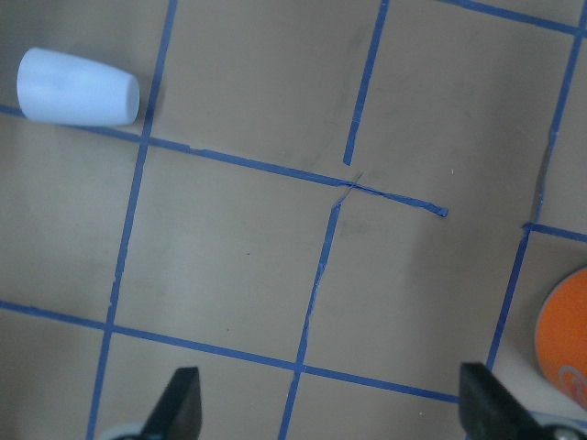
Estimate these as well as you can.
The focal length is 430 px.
What's the planar correction from the current tool axis to the cup at column 66, row 89? Round it.
Answer: left: 25 centimeters; up: 16 centimeters
how much further forward from the gripper tips to the cup at column 66, row 89
Round it.
Answer: 30 centimeters
